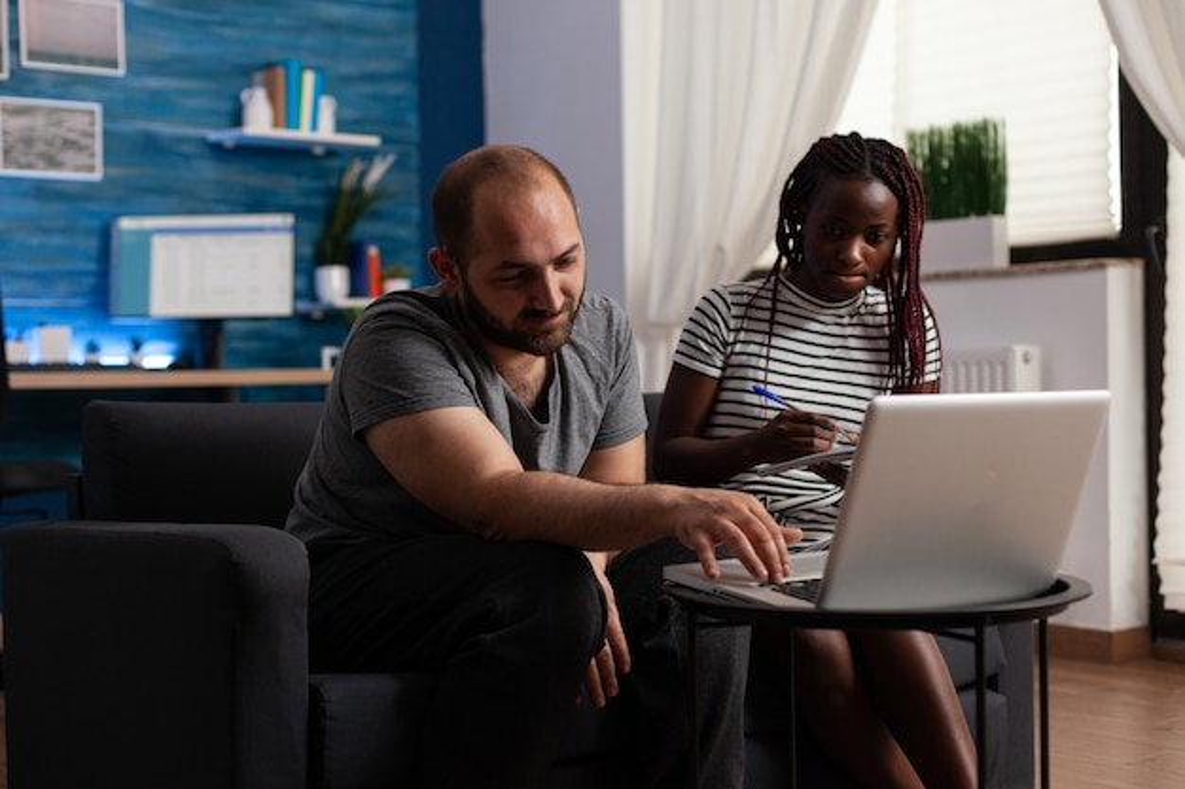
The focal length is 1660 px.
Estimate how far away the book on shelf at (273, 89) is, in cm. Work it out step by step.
Opposite edges: (272, 63), (275, 128)
True size: about 21.3 cm
Size in the image = sqrt((275 - 272)^2 + (128 - 63)^2) = 65 px
Distance = focal length * true size / size in the image = 1660 * 21.3 / 65 = 544.0 cm
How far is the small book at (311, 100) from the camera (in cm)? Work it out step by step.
Opposite edges: (312, 68), (308, 132)
True size: about 21.2 cm
Size in the image = sqrt((312 - 308)^2 + (132 - 68)^2) = 64 px
Distance = focal length * true size / size in the image = 1660 * 21.2 / 64 = 549.9 cm
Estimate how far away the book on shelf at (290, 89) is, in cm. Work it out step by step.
Opposite edges: (286, 58), (298, 129)
True size: about 23.3 cm
Size in the image = sqrt((298 - 286)^2 + (129 - 58)^2) = 72 px
Distance = focal length * true size / size in the image = 1660 * 23.3 / 72 = 537.2 cm
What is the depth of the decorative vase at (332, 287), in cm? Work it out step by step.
Opposite edges: (332, 264), (332, 305)
True size: about 13.4 cm
Size in the image = 305 - 264 = 41 px
Distance = focal length * true size / size in the image = 1660 * 13.4 / 41 = 542.5 cm
